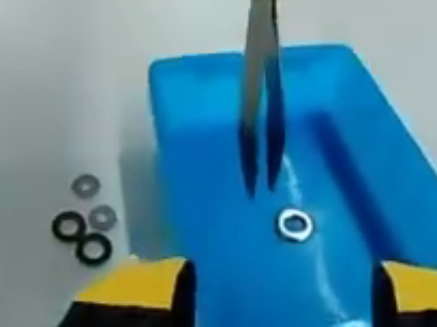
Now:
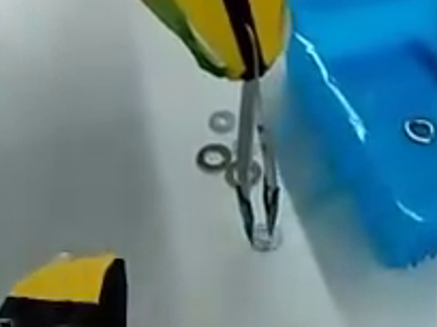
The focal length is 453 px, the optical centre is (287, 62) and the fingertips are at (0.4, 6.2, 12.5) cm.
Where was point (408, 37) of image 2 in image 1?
[307, 109]
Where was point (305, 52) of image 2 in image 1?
[165, 127]
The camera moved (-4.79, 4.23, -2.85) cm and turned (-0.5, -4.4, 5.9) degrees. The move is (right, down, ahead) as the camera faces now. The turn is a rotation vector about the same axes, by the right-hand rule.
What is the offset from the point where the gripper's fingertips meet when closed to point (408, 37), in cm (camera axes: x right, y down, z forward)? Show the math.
Same point in image 1: (307, 109)
Lens distortion: small
With the camera's turn undone = (307, 109) rotated by (0.5, 4.4, -5.9) degrees = (347, 101)
Shift in y = 101 - 37 = 64 px
Pixels from centre = 101 - 62 = 39 px
Depth = (focal length * move down - pixels from centre * move ahead) / shift = (453 * 4.23 - 39 * (-2.85)) / 64 = (1916.19 - (-111.15)) / 64 = 2027.34 / 64 = 31.7 cm
Right of the camera = (x - centre x) * depth / focal length = (408 - 287) * 31.7 / 453 = 8.5 cm
Down from the camera = (y - centre y) * depth / focal length = (37 - 62) * 31.7 / 453 = -1.7 cm
From the fingertips = (right, down, depth) - fingertips = (8.5, -1.7, 31.7) - (0.4, 6.2, 12.5) = (8.1, -7.9, 19.2) cm
Between the fingers? no
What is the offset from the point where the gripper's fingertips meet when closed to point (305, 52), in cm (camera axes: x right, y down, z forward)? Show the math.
Same point in image 1: (165, 127)
Lens distortion: small
With the camera's turn undone = (165, 127) rotated by (0.5, 4.4, -5.9) degrees = (209, 132)
Shift in x = 209 - 305 = -96 px
Pixels from centre = 209 - 287 = -78 px
Depth = (focal length * move right - pixels from centre * move ahead) / shift = (453 * (-4.79) - (-78) * (-2.85)) / (-96) = (-2169.87 - 222.3) / (-96) = -2392.17 / (-96) = 24.9 cm
Right of the camera = (x - centre x) * depth / focal length = (305 - 287) * 24.9 / 453 = 1.0 cm
Down from the camera = (y - centre y) * depth / focal length = (52 - 62) * 24.9 / 453 = -0.5 cm
From the fingertips = (right, down, depth) - fingertips = (1.0, -0.5, 24.9) - (0.4, 6.2, 12.5) = (0.6, -6.7, 12.4) cm
Between the fingers? no
